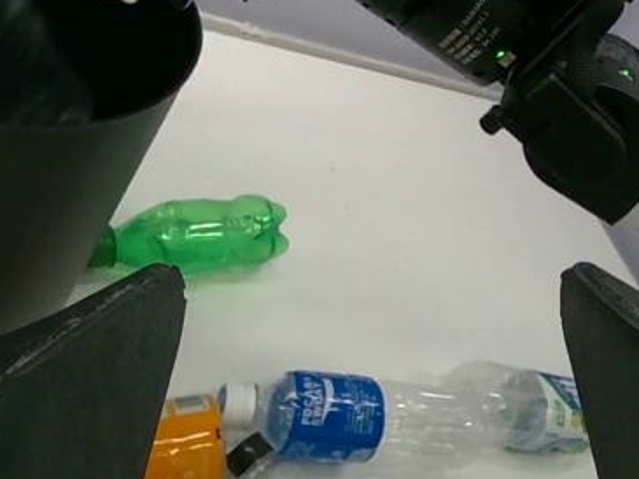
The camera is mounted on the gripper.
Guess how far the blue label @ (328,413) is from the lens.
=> 48.4 centimetres
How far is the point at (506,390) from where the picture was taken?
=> 57.6 centimetres
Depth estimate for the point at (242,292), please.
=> 58.6 centimetres
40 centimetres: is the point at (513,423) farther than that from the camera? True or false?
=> true
